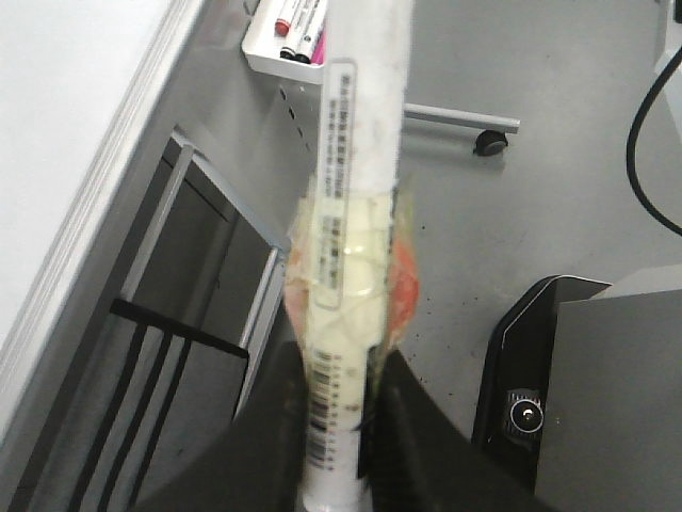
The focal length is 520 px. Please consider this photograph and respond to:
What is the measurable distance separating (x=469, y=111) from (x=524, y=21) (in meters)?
0.274

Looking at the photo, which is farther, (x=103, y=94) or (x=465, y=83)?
(x=465, y=83)

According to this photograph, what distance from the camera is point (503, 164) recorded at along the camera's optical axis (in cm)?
115.0

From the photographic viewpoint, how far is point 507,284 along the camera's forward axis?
41.71 inches

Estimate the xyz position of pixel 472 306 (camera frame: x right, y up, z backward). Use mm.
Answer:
(262, -144, -1052)

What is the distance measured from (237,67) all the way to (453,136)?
0.786 metres

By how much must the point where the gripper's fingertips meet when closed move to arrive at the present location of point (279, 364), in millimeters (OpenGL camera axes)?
(-11, 8, 16)

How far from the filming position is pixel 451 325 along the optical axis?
1045mm

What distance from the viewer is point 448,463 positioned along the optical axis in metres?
0.072

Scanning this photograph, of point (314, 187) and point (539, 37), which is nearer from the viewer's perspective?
point (314, 187)

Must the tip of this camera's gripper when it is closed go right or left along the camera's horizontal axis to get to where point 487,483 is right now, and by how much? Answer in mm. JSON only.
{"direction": "right", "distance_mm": 19}

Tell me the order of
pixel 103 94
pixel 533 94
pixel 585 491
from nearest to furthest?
pixel 103 94 → pixel 585 491 → pixel 533 94

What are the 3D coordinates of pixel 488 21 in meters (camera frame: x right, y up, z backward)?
(0.354, 0.512, -1.276)

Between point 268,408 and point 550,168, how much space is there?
1157 millimetres

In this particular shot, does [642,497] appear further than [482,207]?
No

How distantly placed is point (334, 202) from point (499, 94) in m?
1.216

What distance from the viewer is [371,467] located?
101 millimetres

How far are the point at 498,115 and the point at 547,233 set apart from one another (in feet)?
0.962

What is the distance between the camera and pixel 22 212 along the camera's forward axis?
0.912ft

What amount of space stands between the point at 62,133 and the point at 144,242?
13.4cm

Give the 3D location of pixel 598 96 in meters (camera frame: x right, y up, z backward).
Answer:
(0.569, 0.306, -1.176)

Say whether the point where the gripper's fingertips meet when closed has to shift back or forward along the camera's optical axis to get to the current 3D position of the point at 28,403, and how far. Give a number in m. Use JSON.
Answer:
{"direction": "forward", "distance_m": 0.166}

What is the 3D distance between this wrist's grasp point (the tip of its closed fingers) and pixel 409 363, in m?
0.950

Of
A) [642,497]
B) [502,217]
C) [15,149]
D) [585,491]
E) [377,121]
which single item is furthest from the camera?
[502,217]

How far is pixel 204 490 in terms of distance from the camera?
0.063m

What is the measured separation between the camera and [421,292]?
107.7cm

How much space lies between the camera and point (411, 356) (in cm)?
103.5
